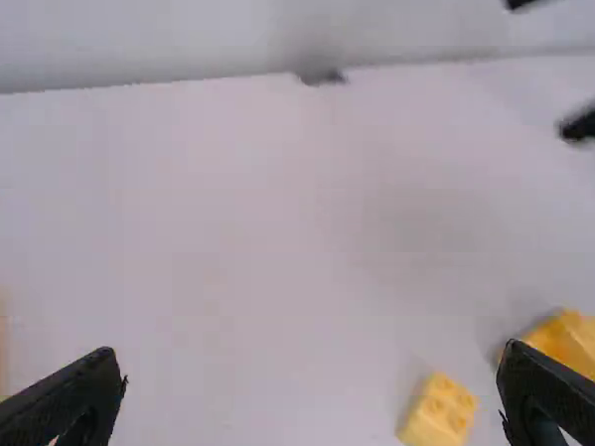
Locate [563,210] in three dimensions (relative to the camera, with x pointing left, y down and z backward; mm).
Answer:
(-302, -15, -428)

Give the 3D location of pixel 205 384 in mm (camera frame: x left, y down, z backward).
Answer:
(58, 102, -244)

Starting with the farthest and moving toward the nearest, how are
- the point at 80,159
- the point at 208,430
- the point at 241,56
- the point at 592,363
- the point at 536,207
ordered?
the point at 241,56 > the point at 536,207 > the point at 80,159 > the point at 592,363 > the point at 208,430

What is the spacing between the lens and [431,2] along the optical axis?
1.684 ft

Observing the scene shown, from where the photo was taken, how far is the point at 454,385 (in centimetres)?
25.4

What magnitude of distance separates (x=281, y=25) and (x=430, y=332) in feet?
1.22

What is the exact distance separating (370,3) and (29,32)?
36.9 cm

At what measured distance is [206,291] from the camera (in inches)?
11.13

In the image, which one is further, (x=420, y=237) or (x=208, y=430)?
(x=420, y=237)

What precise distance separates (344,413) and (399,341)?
0.231 feet

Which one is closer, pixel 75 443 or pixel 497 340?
pixel 75 443

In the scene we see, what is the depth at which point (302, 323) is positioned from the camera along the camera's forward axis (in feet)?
0.93

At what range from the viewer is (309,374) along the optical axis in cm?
26.0

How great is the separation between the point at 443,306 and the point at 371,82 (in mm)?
324

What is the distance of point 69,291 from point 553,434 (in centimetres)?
27.8

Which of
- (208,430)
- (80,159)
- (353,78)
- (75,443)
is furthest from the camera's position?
(353,78)

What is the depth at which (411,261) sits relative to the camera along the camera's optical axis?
1.110ft

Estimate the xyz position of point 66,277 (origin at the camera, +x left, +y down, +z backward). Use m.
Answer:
(0.159, 0.038, -0.269)

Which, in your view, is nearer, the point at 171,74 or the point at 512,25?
the point at 171,74

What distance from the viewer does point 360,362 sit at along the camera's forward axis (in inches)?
10.74

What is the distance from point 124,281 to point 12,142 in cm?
17.2

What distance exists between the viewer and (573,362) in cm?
27.7

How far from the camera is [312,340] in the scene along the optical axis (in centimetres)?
27.6
